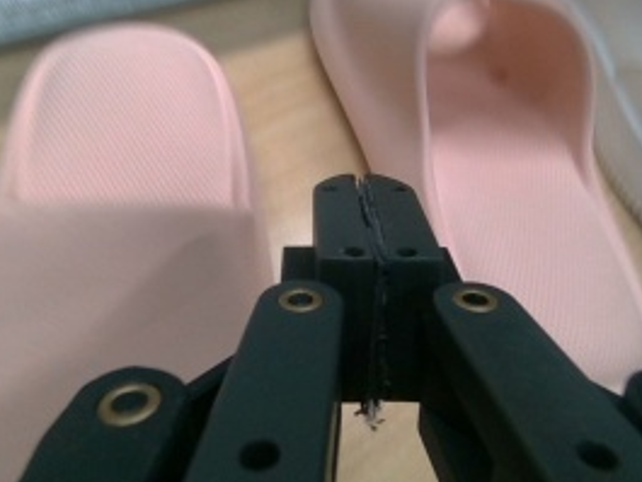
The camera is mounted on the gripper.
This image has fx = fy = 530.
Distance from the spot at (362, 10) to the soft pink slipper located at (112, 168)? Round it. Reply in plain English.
Just about 13 centimetres.
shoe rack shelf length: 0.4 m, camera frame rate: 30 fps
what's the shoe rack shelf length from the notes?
0.4 m
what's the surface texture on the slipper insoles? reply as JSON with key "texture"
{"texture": "fine ridged pattern"}
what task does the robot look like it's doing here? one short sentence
It seems to be handling or arranging a pair of slippers.
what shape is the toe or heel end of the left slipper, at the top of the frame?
Rounded
